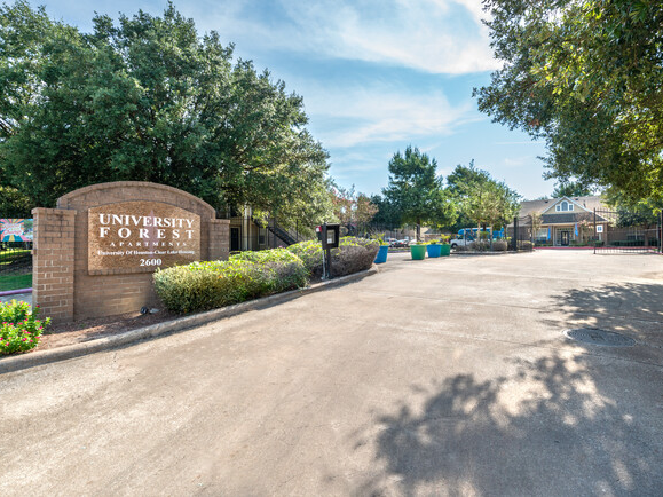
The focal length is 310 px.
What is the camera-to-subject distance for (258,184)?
46.4ft

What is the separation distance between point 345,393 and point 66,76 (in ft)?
50.2

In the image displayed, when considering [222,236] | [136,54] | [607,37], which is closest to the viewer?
[607,37]

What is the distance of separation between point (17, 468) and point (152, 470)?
38.8 inches

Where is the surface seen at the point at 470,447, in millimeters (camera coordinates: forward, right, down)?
(2331, 1003, 1446)

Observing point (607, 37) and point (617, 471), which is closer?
point (617, 471)

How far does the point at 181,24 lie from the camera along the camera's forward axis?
566 inches

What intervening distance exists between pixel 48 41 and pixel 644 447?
62.3 feet

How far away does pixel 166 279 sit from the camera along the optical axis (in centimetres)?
580

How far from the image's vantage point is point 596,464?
2.16 meters

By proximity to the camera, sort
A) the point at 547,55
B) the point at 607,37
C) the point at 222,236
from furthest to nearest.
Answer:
the point at 222,236 → the point at 547,55 → the point at 607,37

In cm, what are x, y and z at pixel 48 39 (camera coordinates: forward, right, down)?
(1231, -1155, -852)

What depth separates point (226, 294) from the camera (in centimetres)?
630

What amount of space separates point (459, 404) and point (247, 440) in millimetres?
1877

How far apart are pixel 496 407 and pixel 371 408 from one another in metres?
1.11

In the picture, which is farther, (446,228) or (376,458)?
(446,228)

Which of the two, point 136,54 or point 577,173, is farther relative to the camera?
point 136,54

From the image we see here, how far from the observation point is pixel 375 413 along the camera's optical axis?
277 cm

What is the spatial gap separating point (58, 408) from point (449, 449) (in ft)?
11.6

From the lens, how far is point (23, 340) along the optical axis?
402cm

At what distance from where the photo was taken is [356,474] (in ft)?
6.80

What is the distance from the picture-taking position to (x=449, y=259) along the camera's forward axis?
17548 millimetres

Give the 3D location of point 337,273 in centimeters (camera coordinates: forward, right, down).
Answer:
(1038, 17, 81)
